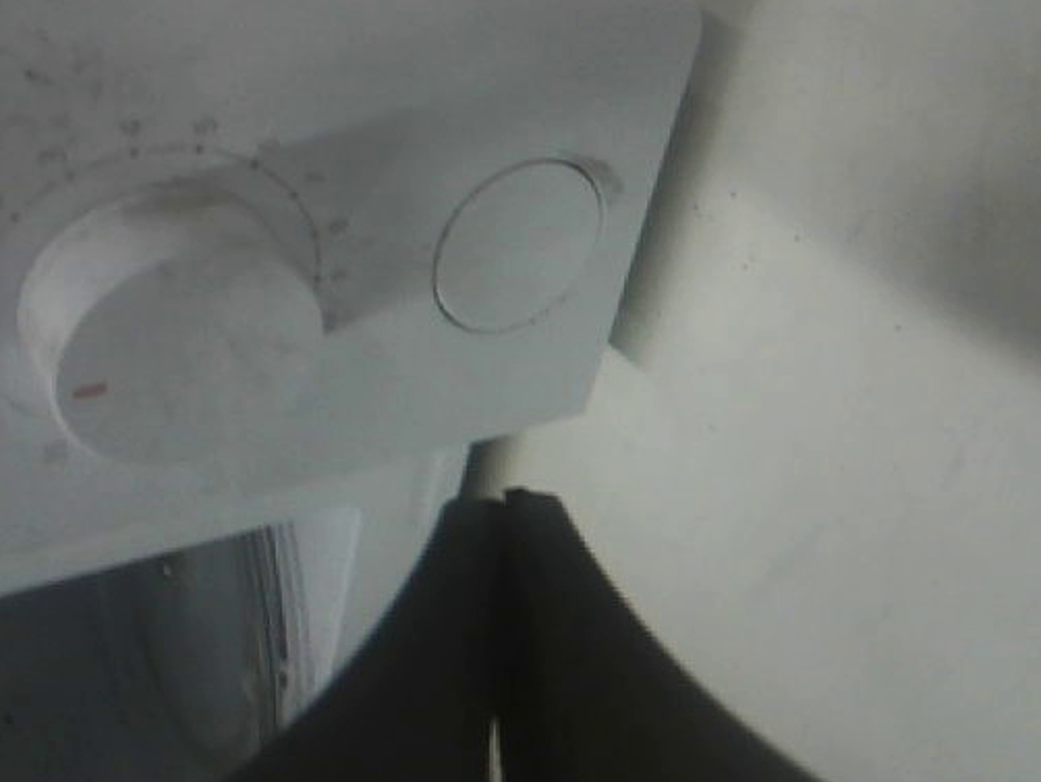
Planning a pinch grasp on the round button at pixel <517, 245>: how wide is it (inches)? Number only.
1.4

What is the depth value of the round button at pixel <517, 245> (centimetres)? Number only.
18.2

